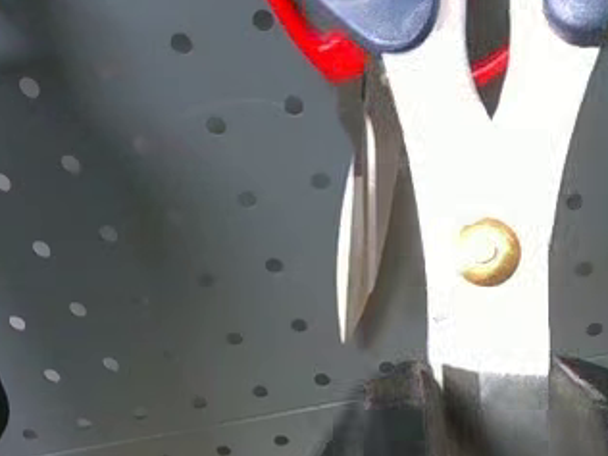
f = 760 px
- Tell me the distance from the viewpoint to the surface at x=228, y=278. (in cm) Digits only.
= 26.1
- Q: distance between the surface at x=191, y=118 and the surface at x=141, y=337 in cm? Digits only.
= 8.7
- Give the depth of the surface at x=445, y=258 relative to the camera. (in cm) Digits only.
= 9.9
